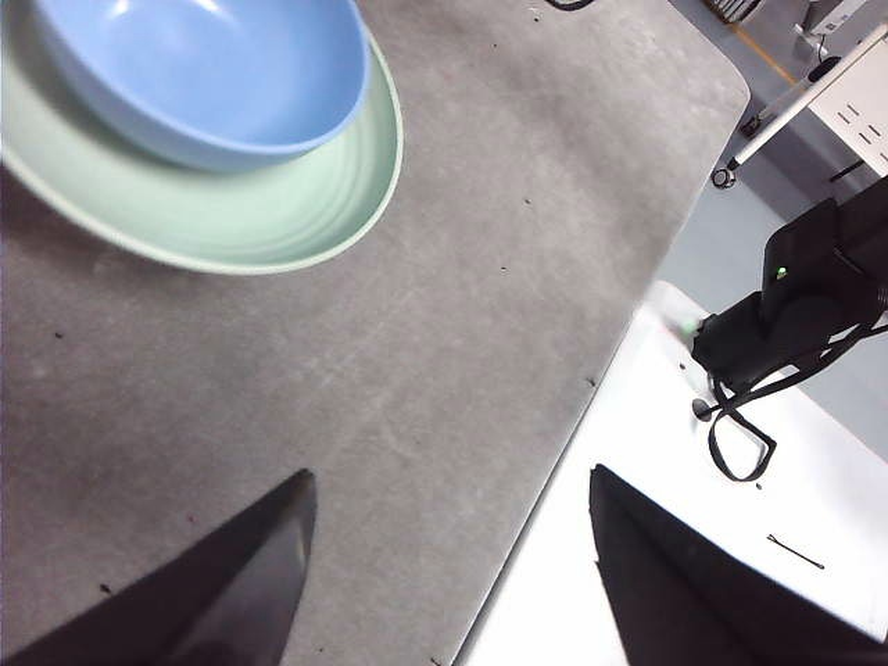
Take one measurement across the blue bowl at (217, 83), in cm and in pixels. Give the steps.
Real size ≈ 14.0 cm
Opposite edges: (71, 86), (365, 86)
Size in pixels = 365 − 71 = 294 px
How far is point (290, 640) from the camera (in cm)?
29.2
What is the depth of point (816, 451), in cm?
53.4
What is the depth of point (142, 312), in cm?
32.7
